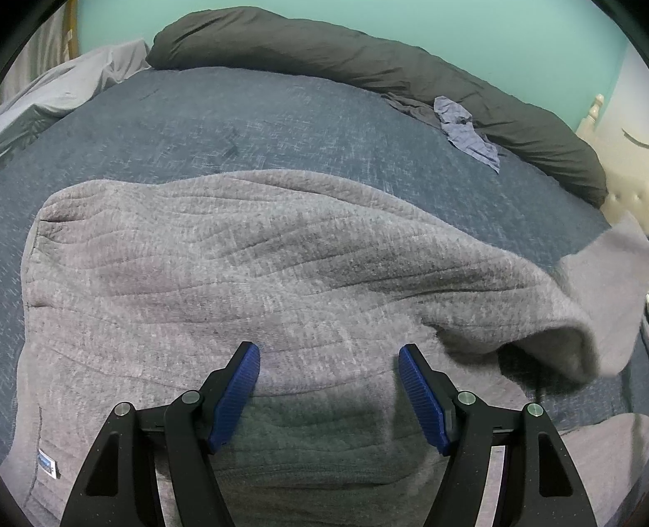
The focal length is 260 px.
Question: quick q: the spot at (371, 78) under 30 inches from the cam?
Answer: Yep

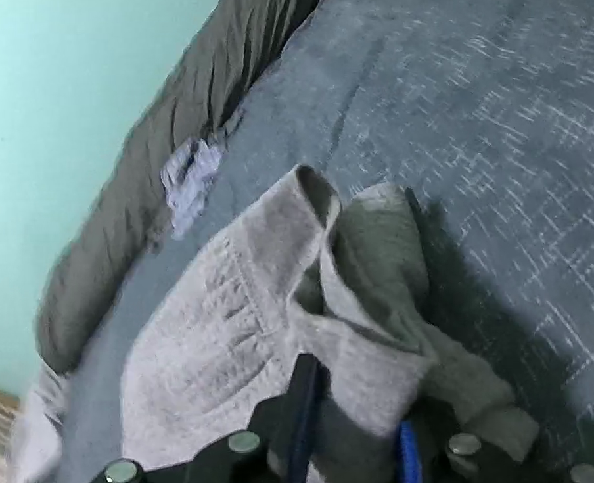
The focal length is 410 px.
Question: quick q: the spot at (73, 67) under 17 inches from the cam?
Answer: Nope

